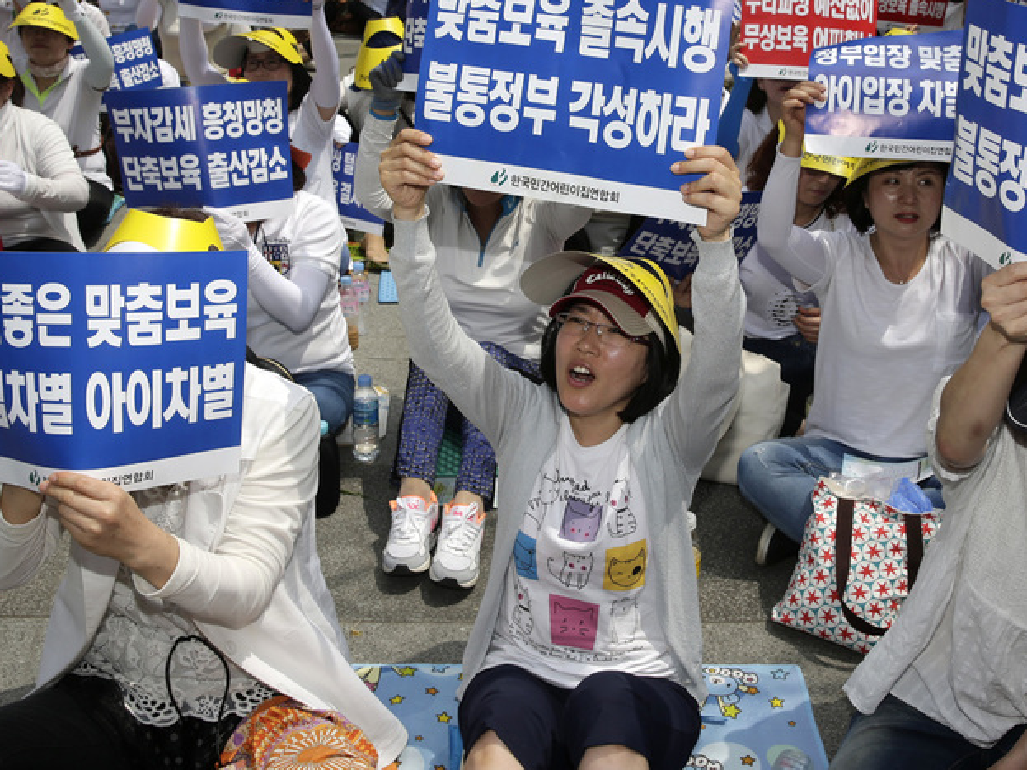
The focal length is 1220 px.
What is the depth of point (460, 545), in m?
4.332
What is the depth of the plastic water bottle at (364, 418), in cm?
530.9
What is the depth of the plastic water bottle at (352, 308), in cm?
603.9
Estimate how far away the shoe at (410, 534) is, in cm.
436.3
